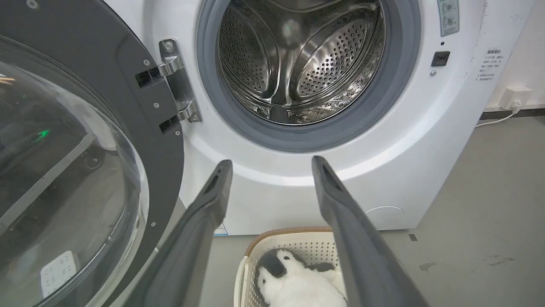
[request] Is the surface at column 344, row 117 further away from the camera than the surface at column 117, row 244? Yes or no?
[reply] Yes.
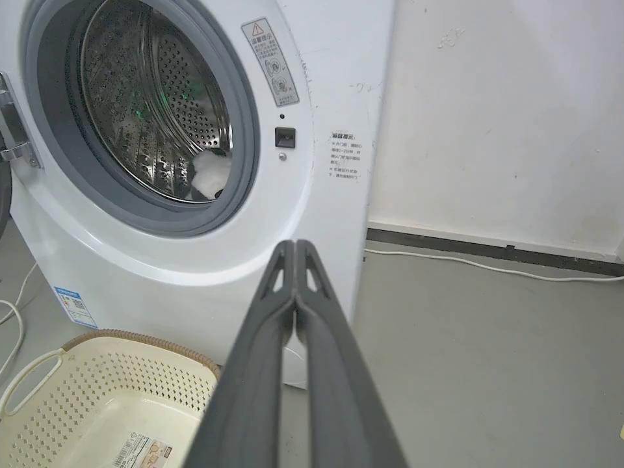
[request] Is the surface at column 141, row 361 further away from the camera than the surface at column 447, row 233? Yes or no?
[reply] No.
